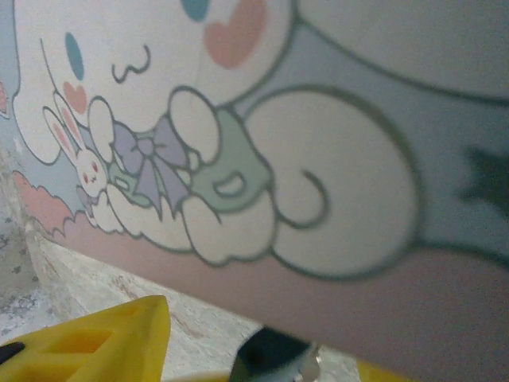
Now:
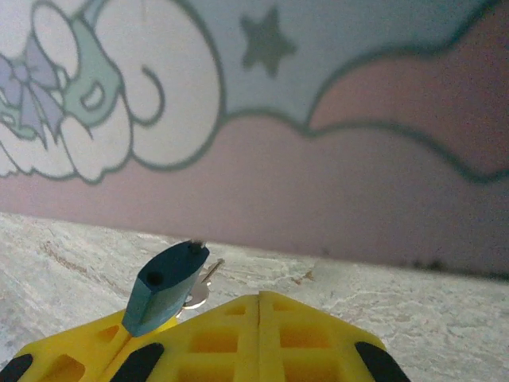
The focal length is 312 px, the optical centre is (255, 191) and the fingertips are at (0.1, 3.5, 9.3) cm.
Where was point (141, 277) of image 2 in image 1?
[241, 352]
